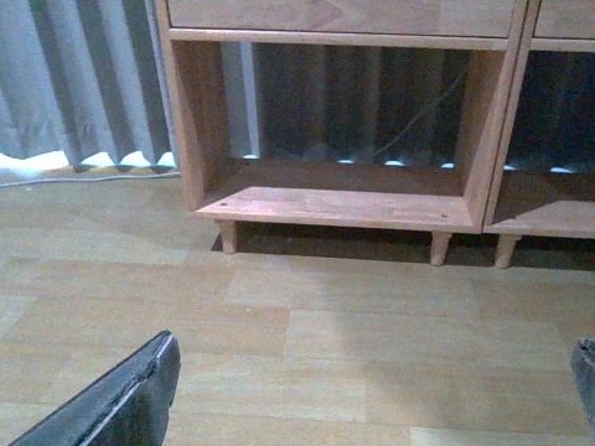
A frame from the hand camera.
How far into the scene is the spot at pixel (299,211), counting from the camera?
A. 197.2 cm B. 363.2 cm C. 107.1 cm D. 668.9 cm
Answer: C
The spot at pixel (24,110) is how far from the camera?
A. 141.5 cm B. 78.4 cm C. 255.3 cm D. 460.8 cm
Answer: A
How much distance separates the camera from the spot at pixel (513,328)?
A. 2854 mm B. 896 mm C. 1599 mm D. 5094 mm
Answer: B
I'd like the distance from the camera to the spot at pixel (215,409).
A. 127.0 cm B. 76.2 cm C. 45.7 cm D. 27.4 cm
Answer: B
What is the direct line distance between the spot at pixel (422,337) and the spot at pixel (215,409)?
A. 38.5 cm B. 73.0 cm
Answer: A
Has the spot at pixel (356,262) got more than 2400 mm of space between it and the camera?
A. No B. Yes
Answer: A
